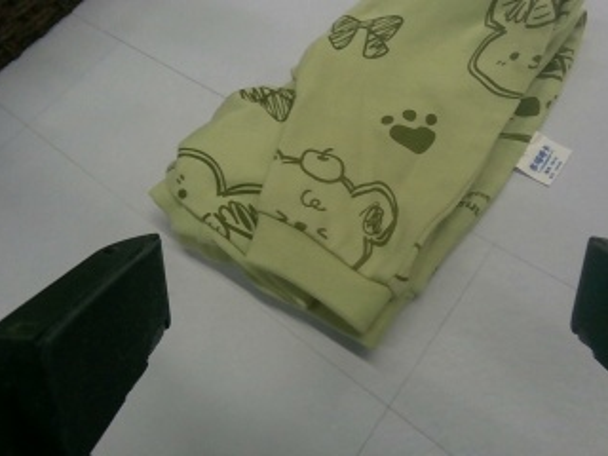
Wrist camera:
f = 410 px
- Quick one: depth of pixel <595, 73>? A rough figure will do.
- 0.22 meters
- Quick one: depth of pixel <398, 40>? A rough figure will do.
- 0.23 meters
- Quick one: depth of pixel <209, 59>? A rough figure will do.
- 0.29 meters
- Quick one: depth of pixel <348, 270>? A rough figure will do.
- 0.18 meters
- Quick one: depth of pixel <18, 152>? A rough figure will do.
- 0.29 meters
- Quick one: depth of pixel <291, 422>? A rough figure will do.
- 0.18 meters
